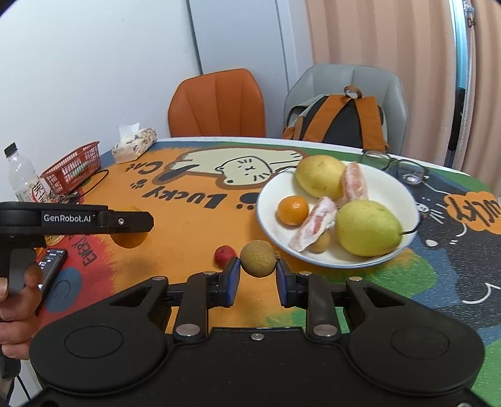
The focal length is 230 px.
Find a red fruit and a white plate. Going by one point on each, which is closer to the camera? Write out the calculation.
Red fruit: at (223, 253), depth: about 25.9 cm
White plate: at (385, 190), depth: about 29.4 cm
Compare the depths: 25.9 < 29.4
Closer: red fruit
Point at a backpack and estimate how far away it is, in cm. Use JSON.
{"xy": [331, 119], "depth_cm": 68.4}
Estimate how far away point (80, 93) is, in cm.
60.7
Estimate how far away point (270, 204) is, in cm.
30.1
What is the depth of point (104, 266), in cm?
28.6
